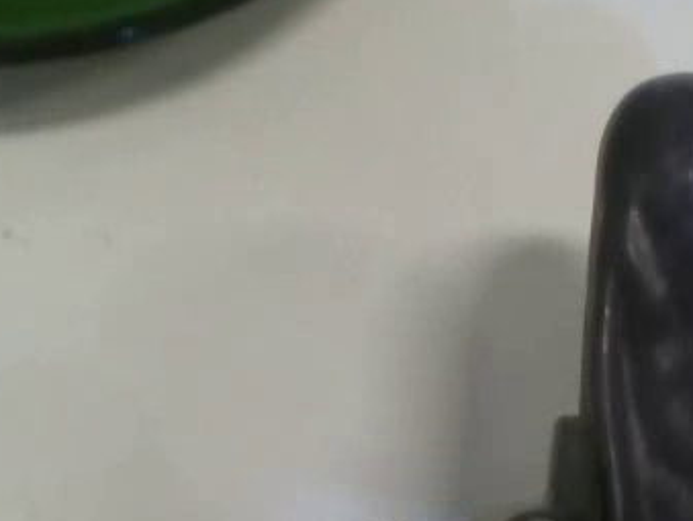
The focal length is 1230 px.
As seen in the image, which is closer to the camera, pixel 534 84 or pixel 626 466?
pixel 626 466

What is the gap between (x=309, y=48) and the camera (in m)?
0.278

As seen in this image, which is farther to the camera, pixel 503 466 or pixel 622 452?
pixel 503 466

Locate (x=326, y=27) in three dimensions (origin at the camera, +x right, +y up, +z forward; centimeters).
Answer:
(-0.4, 5.2, 27.9)

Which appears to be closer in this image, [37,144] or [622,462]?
[622,462]

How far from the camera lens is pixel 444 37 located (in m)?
0.279

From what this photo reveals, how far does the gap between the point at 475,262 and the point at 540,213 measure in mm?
18

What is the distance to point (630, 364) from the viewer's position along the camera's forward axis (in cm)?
16.6

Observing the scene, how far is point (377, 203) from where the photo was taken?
267 mm

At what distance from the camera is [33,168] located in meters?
0.269

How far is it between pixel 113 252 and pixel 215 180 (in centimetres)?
2.6

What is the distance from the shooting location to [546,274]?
0.860ft

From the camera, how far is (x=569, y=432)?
0.173 m

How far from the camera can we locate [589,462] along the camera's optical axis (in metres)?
0.166

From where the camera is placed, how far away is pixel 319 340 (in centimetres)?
25.8

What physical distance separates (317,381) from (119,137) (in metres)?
0.068

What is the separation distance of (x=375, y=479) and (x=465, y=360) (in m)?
0.031

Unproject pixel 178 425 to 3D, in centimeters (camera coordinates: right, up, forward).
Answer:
(-3.3, -3.3, 25.3)

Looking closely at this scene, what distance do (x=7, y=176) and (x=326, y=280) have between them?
0.230ft

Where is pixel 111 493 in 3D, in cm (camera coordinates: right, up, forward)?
(-4.6, -4.6, 24.9)

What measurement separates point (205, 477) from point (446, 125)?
9.1cm
